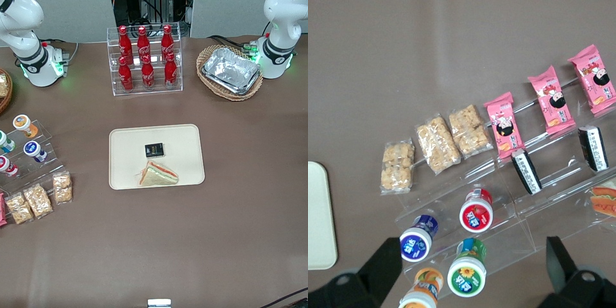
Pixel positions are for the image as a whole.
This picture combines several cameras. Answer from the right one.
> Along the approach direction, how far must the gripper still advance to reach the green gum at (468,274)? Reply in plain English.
Estimated 0.181m.
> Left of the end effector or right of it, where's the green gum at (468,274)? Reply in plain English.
Left, judging by the image.
